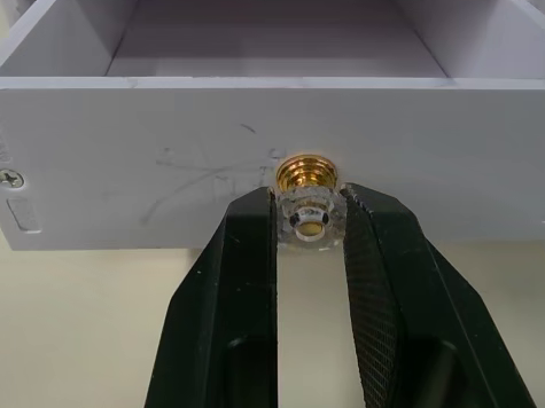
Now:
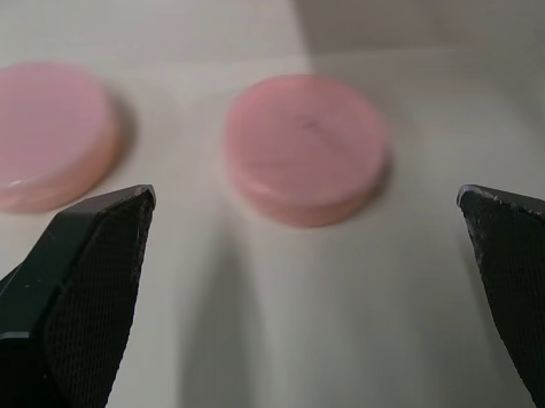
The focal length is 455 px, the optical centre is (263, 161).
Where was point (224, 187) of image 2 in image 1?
out of view
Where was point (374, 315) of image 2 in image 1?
out of view
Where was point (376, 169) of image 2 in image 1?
out of view
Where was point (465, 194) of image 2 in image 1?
on the gripper
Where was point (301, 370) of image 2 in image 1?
out of view
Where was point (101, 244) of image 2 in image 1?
on the gripper
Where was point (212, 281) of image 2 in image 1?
out of view
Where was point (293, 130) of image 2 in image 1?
out of view
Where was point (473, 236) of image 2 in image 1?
on the gripper
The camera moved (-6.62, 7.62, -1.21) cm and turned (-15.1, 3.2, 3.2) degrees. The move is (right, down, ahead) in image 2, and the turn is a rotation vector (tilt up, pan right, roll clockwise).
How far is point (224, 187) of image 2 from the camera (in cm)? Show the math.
Same point in image 1: out of view, so can't triangulate
Depth ≈ 14.5 cm
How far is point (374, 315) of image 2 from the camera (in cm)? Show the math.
Same point in image 1: out of view, so can't triangulate
Depth ≈ 12.2 cm
